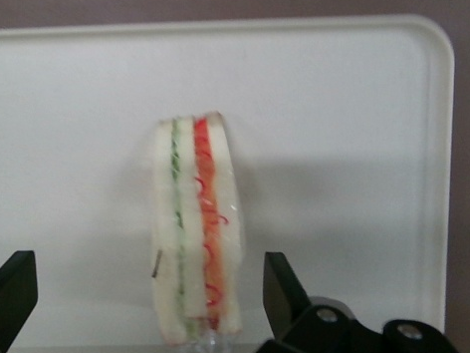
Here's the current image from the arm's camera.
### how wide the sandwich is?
About 2.2 inches.

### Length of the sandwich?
I'd put the sandwich at 5.7 inches.

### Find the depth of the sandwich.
About 9.2 inches.

